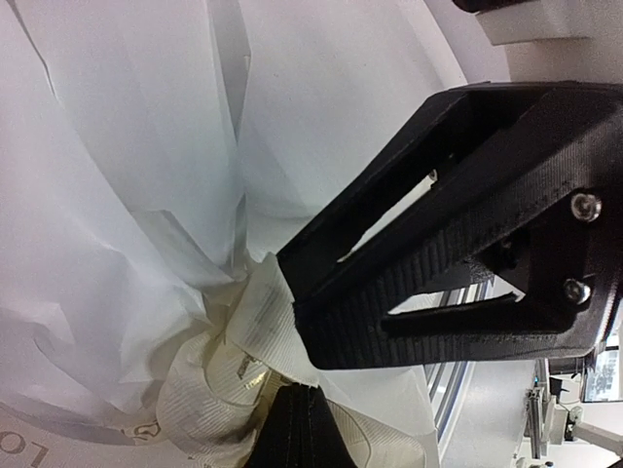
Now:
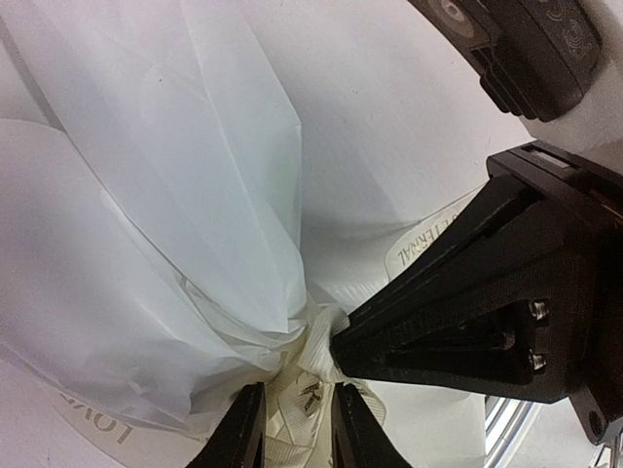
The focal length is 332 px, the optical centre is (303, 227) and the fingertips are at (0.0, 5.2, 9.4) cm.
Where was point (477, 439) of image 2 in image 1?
[423, 413]
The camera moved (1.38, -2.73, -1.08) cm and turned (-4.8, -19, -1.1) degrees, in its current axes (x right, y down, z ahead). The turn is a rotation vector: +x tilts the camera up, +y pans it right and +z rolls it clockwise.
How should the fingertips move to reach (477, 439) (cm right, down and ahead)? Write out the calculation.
In image 1: (423, 413)
Lens distortion: too large to triangulate
Depth by eye ≈ 14.2 cm
Right of the camera ≈ 9.8 cm
Down from the camera ≈ 11.8 cm
From the fingertips = (right, down, depth) − fingertips = (9.8, 11.8, 14.2) − (0.0, 5.2, 9.4) = (9.8, 6.6, 4.8) cm
Is that point where the fingertips would close? no
